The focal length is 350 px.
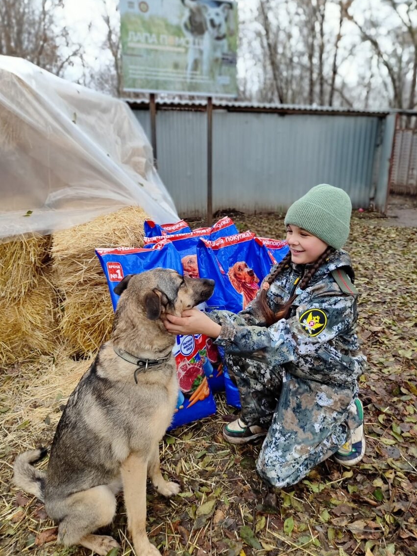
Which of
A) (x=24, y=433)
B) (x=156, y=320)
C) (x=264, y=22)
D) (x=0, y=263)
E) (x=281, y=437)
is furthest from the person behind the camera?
(x=264, y=22)

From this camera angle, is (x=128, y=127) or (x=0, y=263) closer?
(x=0, y=263)

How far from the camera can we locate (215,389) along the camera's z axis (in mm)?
3550

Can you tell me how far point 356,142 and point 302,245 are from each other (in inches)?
462

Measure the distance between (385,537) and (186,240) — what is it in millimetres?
2784

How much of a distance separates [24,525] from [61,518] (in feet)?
1.69

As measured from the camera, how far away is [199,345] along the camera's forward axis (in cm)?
312

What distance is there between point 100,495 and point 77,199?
365 cm

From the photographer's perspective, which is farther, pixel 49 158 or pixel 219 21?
pixel 219 21

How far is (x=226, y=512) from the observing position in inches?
98.3

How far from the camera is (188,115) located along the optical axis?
34.6ft

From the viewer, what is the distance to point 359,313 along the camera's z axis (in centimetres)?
528

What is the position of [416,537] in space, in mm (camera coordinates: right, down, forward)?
(1334, 1658, 2262)

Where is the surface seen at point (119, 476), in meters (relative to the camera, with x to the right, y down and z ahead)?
(-0.56, 1.26, 2.25)

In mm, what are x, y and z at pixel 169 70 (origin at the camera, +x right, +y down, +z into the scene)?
(-952, -5048, 8485)

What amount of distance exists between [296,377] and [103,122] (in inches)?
226

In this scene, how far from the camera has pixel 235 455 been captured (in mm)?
2946

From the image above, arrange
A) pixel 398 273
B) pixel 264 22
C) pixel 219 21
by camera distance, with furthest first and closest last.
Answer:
pixel 264 22, pixel 219 21, pixel 398 273

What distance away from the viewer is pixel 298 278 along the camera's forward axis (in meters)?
2.73

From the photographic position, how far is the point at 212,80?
29.1ft

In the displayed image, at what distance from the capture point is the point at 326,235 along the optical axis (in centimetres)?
232

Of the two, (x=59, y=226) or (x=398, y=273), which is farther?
(x=398, y=273)

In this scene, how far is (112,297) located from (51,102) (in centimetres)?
313
